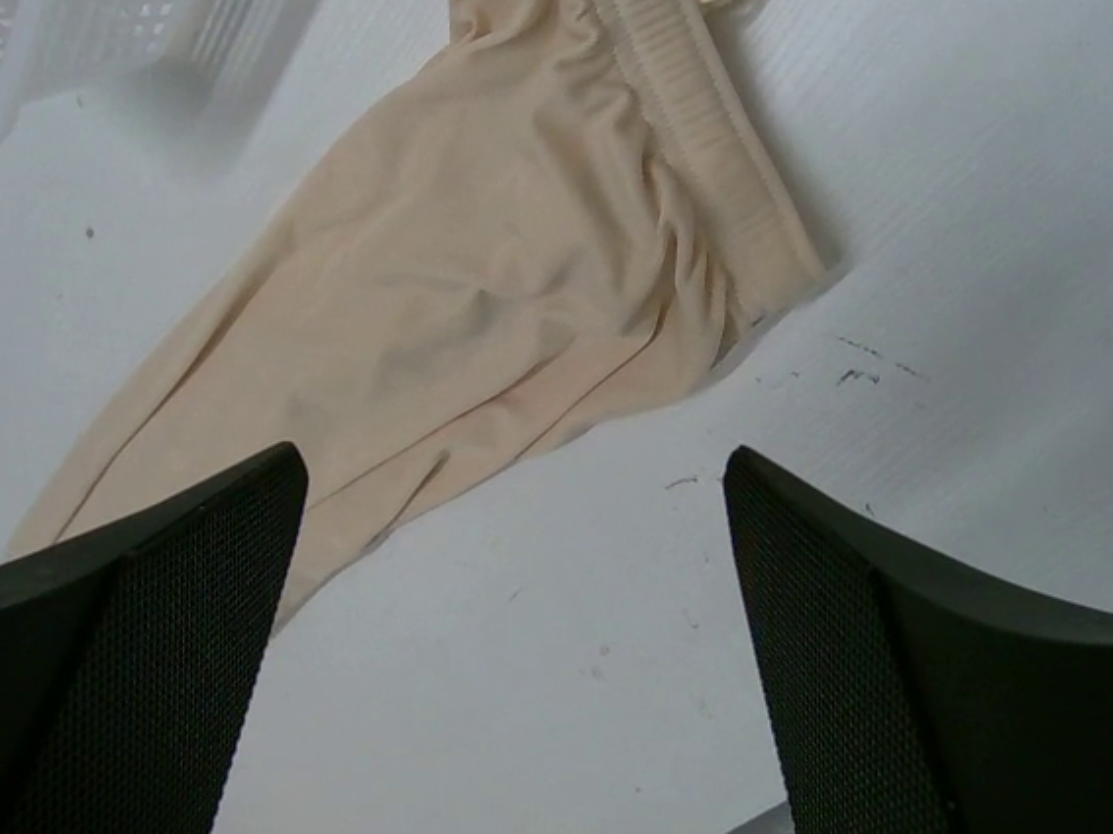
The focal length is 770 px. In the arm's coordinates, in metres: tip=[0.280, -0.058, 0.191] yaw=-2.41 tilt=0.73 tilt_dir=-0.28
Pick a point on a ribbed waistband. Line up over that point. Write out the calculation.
Ribbed waistband: pixel (646, 4)
Spot straight below the gripper: (700, 319)
Gap right in the image ~ -0.024 m
Gap up in the image ~ 0.105 m
Image right, in the arm's axes = (cos(yaw), sin(yaw)) = (cos(-2.41), sin(-2.41)) = (-0.744, -0.668)
Image up, in the arm's axes = (-sin(yaw), cos(yaw)) = (0.668, -0.744)
Move = gap right * image right + gap up * image up = -0.024 * (-0.744, -0.668) + 0.105 * (0.668, -0.744) = (0.088, -0.062) m
Target = tip + move = (0.280, -0.058) + (0.088, -0.062) = (0.368, -0.120) m
Length of the move = sqrt(0.088**2 + (-0.062)**2) = 0.108 m
Already lined up (within 0.02 m)? 0.108 >= 0.02, so no
